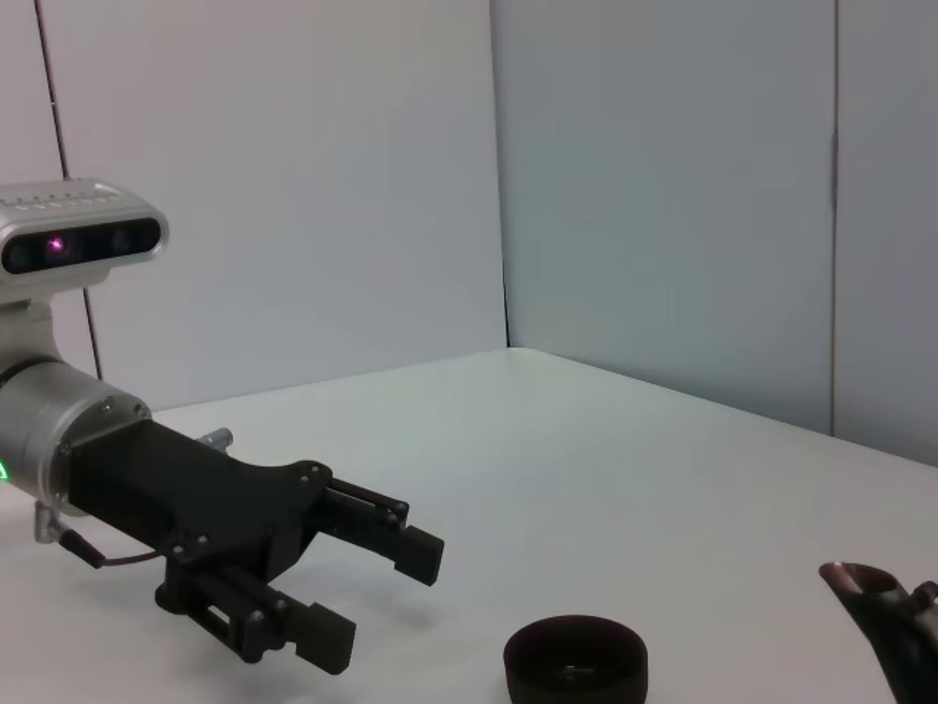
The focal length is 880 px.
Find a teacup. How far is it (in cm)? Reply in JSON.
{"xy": [573, 669], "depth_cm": 35.5}
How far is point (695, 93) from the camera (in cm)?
68.5
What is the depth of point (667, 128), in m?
0.72
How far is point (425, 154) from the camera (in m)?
0.88
